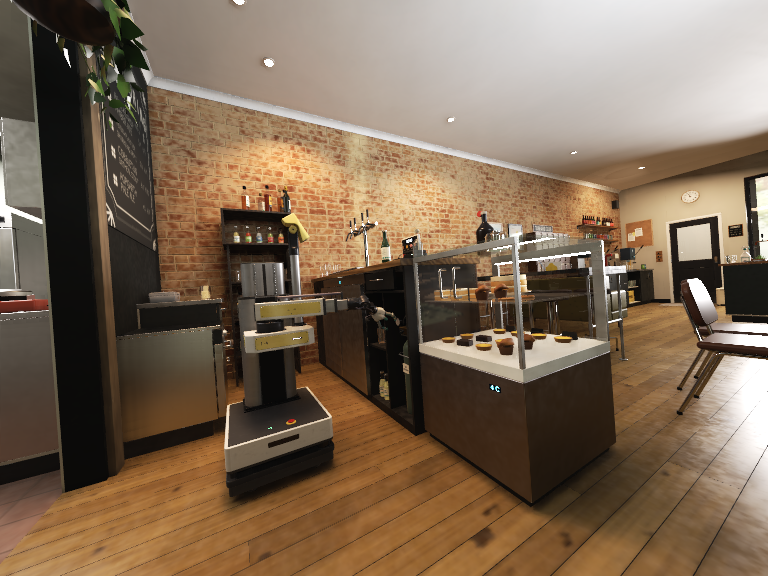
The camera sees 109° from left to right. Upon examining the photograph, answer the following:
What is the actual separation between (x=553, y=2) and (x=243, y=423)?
12.520ft

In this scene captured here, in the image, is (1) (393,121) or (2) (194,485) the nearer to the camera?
(2) (194,485)

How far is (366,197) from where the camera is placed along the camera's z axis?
12.707 feet

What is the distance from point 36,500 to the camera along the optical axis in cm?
129.8

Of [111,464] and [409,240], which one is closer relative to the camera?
[111,464]

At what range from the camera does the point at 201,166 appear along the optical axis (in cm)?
293.0

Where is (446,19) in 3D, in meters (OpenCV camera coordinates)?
(0.535, -2.299, 2.333)

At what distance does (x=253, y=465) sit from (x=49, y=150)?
72.03 inches

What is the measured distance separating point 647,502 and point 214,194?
3923 millimetres

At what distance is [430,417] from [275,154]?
332.6cm

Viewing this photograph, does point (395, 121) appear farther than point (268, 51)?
Yes

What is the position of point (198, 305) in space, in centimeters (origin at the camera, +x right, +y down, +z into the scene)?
(-149.0, 14.1, 218.9)

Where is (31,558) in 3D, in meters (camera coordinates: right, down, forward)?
(-1.288, 0.988, 0.996)

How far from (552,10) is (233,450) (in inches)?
152.78

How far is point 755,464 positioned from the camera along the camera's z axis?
47.71 inches

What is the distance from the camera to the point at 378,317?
5.499ft

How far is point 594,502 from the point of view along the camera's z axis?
107.0 centimetres

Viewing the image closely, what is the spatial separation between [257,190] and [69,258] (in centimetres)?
207.3

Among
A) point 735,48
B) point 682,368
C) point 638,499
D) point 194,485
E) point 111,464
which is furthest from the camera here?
point 735,48

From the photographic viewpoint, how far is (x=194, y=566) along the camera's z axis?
0.924 metres

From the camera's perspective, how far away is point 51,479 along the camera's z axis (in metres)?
1.451

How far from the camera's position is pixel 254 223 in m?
3.161

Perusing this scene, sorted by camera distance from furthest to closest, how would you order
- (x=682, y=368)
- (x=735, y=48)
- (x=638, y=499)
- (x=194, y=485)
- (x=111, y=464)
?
(x=735, y=48), (x=682, y=368), (x=111, y=464), (x=194, y=485), (x=638, y=499)
